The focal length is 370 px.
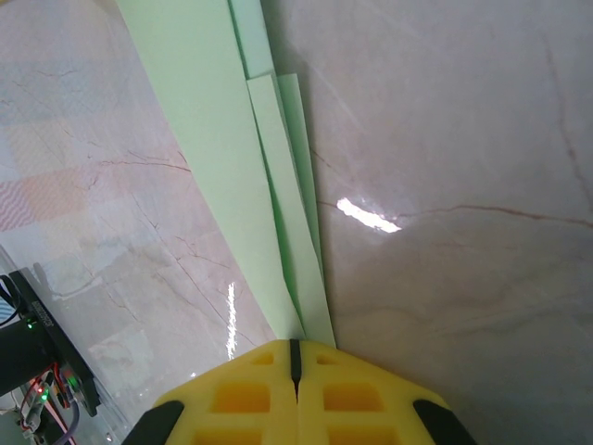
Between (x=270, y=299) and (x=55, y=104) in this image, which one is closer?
(x=270, y=299)

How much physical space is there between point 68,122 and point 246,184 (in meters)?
0.11

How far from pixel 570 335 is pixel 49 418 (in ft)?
1.82

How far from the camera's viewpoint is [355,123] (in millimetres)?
61

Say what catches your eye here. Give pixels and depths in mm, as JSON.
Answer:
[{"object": "dark circuit board", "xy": [38, 344], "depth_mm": 366}]

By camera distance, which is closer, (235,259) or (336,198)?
(336,198)

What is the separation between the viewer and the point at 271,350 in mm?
83

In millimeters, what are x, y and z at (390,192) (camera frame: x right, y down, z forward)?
(17, -5, 61)

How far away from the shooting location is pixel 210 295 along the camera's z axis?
11.9 centimetres

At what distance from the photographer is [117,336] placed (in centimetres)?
22.2

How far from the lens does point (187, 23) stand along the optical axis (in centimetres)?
7.9

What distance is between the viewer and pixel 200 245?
0.11 metres

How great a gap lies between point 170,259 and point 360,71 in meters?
0.10

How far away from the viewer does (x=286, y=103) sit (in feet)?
0.23

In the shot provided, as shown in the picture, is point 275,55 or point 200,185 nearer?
point 275,55

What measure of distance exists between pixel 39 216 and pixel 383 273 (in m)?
0.27

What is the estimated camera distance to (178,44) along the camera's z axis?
0.275 ft

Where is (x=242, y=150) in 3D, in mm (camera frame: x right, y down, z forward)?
(-11, -16, 81)
